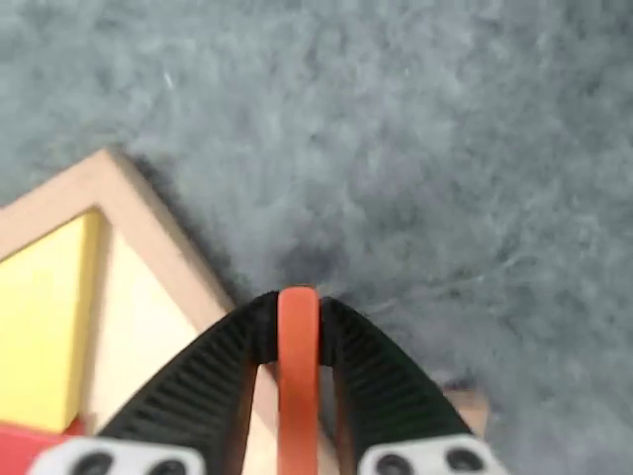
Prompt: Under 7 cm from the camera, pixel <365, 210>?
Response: No.

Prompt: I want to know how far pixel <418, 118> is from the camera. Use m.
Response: 0.111

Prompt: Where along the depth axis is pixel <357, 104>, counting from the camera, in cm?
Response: 11.1

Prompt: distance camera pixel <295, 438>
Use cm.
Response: 10.8

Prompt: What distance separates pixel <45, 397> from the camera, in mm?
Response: 134

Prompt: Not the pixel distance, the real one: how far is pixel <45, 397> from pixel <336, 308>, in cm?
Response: 9.1

